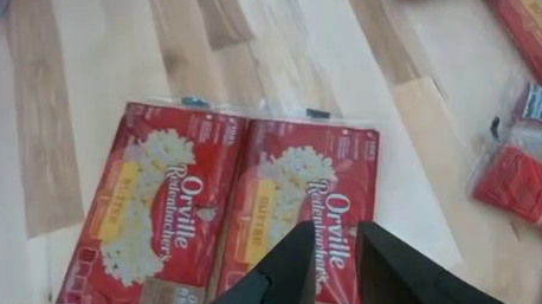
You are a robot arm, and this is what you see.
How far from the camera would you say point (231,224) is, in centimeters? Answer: Close to 27.8 cm.
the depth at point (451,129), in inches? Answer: 11.7 in or so.
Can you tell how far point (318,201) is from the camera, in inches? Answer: 10.9 in.
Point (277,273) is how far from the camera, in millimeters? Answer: Around 71 mm.
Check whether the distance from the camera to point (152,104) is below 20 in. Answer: Yes.
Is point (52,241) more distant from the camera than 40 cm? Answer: No.
